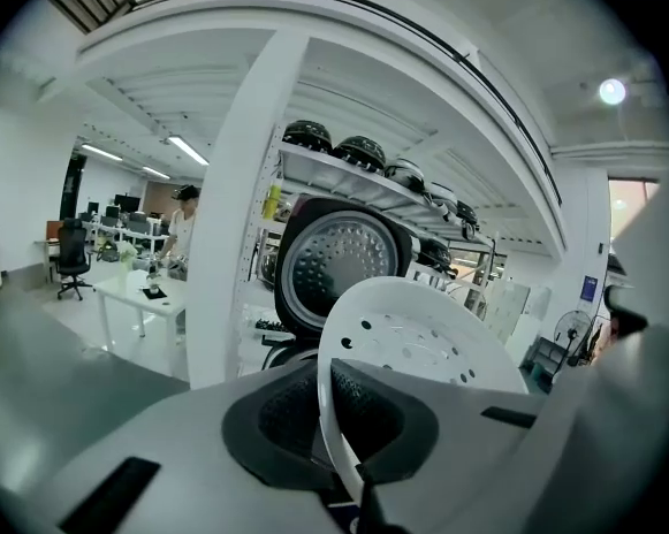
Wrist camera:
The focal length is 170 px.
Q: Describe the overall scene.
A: A gripper with dark jaws is holding a curved white object with holes in it, in a bright, mostly white indoor space. Behind it is a shelving unit with dark, rounded items on top, next to a white pillar. Farther back on the left there is an office area with desks, a black chair and a person in a cap.
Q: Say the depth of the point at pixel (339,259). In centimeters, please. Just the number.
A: 32
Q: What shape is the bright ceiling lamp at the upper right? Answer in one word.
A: Round
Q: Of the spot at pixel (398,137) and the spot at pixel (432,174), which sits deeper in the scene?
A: spot at pixel (432,174)
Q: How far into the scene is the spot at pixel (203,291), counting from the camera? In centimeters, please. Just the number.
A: 74
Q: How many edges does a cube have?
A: Twelve edges
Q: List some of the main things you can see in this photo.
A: White perforated object, gripper, shelves, helmet-like objects, desks, office chair, person, fan
